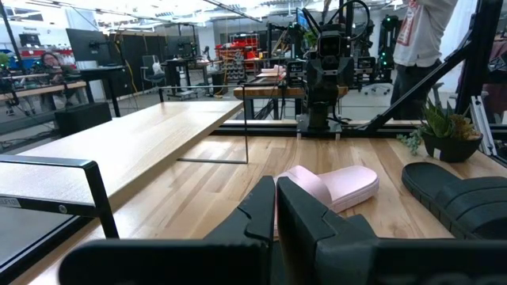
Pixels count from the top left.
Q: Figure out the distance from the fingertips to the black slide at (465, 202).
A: around 0.347 m
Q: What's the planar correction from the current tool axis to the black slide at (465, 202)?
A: 0.262 m to the right; 0.127 m down
